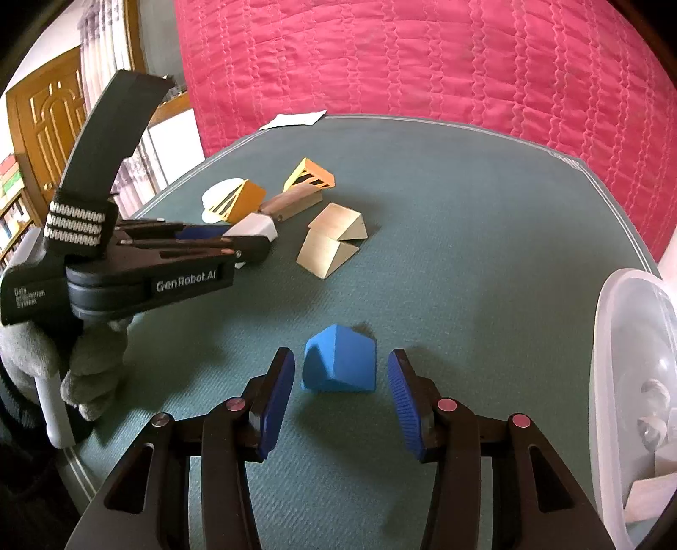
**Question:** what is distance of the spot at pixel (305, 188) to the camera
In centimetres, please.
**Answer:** 24.0

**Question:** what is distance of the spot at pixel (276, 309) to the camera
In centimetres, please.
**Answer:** 16.4

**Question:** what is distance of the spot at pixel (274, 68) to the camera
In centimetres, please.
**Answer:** 51.7

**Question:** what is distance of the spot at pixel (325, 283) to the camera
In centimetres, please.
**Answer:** 17.5

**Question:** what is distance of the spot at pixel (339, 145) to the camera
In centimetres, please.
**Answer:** 36.6

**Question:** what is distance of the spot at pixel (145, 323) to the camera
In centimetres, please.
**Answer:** 16.6

